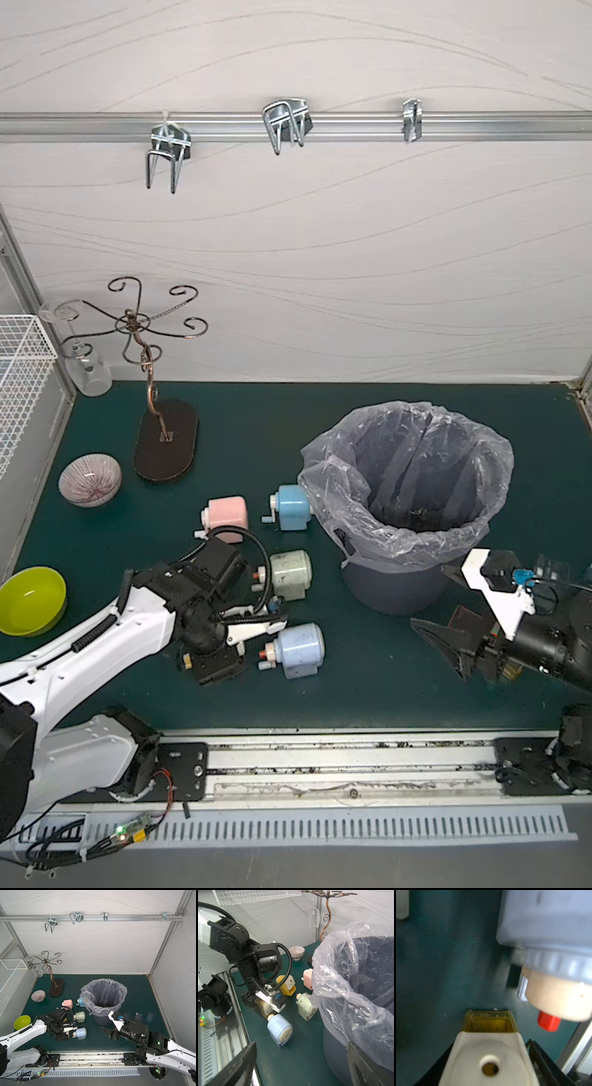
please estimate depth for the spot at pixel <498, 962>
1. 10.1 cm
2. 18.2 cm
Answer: 1. 10.1 cm
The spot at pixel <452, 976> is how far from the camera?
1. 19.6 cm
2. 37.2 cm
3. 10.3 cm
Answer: 3. 10.3 cm
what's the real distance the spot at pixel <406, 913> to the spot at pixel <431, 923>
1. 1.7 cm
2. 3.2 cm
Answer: 1. 1.7 cm
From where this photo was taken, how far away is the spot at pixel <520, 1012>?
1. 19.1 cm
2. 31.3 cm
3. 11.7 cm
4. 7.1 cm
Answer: 3. 11.7 cm
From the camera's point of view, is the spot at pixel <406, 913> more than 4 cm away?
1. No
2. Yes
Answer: 2. Yes
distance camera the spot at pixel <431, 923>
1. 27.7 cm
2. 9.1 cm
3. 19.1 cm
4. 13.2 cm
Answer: 2. 9.1 cm
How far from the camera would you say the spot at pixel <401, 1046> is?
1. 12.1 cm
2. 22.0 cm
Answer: 1. 12.1 cm
